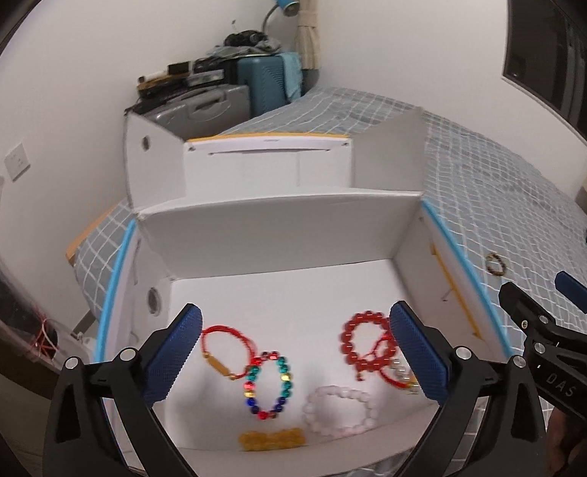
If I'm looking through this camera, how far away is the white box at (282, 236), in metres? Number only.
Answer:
0.269
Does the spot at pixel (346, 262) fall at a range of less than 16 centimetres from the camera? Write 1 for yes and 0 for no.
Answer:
0
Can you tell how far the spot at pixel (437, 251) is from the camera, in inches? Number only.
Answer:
9.2
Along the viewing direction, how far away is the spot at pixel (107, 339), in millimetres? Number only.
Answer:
126
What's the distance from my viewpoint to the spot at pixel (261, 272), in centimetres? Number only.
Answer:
31.2
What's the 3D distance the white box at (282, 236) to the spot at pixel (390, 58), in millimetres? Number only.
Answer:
1174
